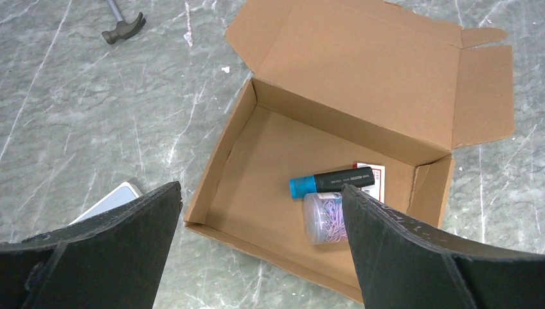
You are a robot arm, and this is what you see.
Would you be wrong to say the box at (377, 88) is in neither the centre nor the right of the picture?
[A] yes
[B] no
A
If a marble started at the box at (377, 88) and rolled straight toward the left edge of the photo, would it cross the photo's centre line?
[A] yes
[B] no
A
